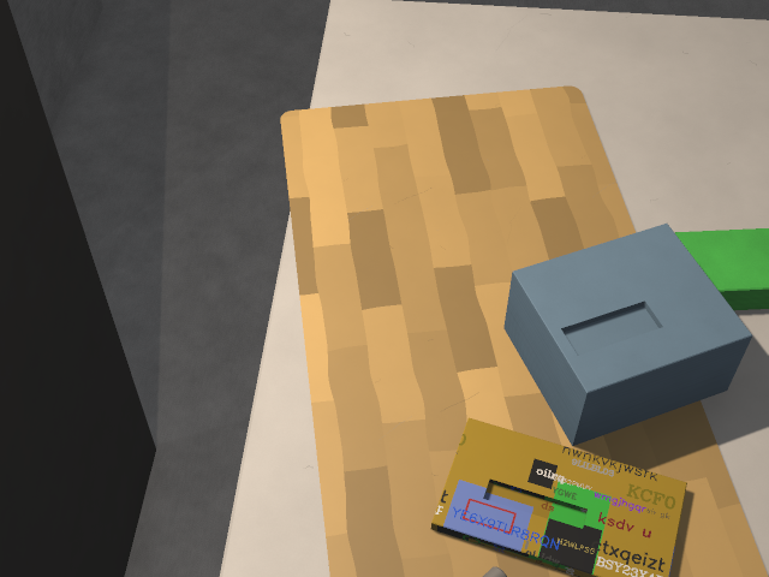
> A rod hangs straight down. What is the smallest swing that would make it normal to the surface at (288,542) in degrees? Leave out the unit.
0
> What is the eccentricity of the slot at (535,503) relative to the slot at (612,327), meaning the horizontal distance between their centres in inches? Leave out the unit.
4
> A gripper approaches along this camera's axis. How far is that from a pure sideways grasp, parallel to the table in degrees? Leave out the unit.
51
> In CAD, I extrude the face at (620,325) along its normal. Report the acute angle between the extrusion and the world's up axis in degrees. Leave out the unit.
0
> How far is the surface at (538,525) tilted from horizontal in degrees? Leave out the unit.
0
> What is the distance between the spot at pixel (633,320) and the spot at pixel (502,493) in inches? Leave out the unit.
5
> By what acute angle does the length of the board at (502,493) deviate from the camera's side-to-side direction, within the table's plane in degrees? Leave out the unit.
19
